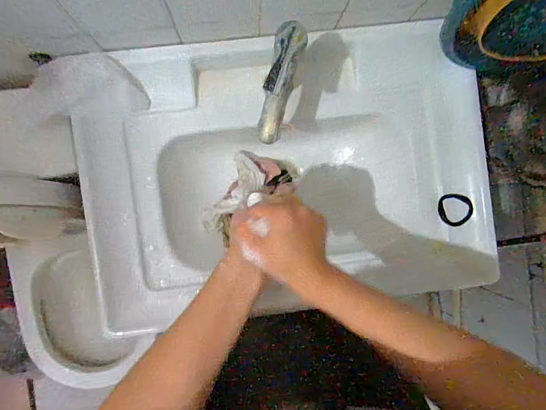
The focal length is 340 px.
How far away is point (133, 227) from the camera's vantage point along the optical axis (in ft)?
1.688

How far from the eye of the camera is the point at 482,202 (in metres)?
0.523

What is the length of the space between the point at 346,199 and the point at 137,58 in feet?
1.309

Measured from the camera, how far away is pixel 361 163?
1.965 ft

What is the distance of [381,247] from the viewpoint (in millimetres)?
583

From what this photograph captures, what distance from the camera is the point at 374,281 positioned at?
56.0 centimetres

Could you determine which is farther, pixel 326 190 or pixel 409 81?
pixel 326 190

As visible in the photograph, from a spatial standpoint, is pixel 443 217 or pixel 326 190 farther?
pixel 326 190

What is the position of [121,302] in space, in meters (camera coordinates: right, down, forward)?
(-0.220, 0.141, 0.501)

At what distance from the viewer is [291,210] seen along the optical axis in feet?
1.171

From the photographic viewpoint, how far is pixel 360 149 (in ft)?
1.953

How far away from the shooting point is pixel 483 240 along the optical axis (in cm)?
52.3

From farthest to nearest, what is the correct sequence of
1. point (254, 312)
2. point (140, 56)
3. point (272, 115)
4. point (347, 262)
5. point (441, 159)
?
point (347, 262) > point (441, 159) > point (140, 56) > point (272, 115) > point (254, 312)

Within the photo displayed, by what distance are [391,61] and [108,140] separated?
1.431 feet

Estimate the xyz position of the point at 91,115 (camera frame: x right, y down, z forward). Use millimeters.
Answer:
(-257, -127, 488)

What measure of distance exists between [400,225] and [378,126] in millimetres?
167

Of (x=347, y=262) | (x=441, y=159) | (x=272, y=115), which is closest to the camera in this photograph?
(x=272, y=115)

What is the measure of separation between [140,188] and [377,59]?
0.409 meters

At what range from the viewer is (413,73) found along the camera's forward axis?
517 millimetres

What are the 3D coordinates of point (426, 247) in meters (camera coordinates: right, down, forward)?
(0.244, 0.068, 0.548)

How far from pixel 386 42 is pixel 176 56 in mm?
307

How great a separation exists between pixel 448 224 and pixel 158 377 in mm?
458

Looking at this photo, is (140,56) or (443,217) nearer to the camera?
(140,56)
